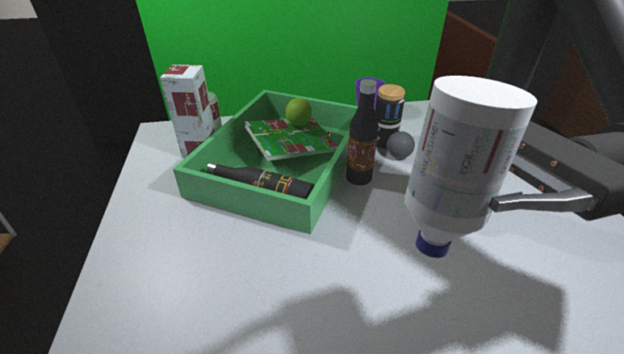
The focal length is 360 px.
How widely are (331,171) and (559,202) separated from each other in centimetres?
48.6

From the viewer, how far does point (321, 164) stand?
2.835 feet

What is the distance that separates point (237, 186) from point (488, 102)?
525 mm

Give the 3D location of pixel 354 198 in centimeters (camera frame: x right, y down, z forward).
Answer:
(9.2, 4.6, 77.3)

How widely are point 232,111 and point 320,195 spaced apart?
2.793 ft

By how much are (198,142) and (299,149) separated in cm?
24.3

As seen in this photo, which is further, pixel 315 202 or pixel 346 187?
pixel 346 187

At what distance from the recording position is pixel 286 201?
2.172 ft

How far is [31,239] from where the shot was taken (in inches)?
65.26

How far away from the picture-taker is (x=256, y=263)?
639mm

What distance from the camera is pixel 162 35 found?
1212mm

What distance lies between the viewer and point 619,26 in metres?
0.371

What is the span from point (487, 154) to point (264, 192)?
47.7 centimetres

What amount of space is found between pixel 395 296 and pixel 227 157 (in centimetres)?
51.9

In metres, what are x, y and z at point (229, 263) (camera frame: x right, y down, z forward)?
(-0.146, 0.154, 0.638)

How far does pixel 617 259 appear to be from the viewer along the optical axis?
0.643 m

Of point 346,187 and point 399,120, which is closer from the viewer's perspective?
point 346,187

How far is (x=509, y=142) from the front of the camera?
245mm

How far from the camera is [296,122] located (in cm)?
88.4

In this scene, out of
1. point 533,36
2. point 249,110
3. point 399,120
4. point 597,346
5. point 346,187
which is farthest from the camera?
point 249,110

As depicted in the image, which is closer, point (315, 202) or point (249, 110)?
point (315, 202)

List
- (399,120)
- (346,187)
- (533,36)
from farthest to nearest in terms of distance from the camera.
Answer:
(399,120) → (346,187) → (533,36)

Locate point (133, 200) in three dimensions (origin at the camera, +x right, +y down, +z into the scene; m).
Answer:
(-0.379, 0.051, 0.768)
